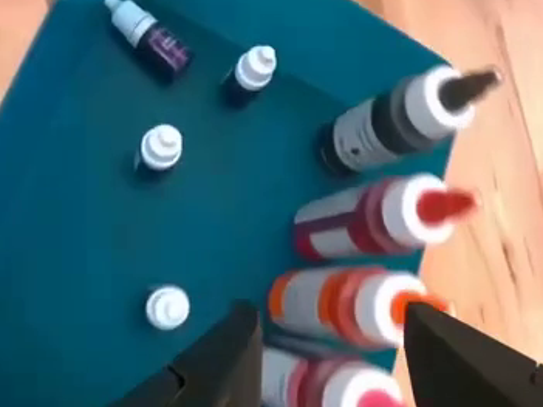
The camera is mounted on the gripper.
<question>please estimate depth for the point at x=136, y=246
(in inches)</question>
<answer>I'd say 9.9 in.</answer>
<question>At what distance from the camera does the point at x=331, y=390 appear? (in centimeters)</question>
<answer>Somewhere near 18.3 cm.</answer>
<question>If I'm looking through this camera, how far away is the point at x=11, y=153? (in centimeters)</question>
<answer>Looks like 21.7 cm.</answer>
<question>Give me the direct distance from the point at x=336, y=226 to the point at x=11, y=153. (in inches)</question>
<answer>I'd say 5.7 in.</answer>
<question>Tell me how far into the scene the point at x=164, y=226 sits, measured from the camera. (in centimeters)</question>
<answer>About 25.7 cm.</answer>
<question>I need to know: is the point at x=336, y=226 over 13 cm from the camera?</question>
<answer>yes</answer>
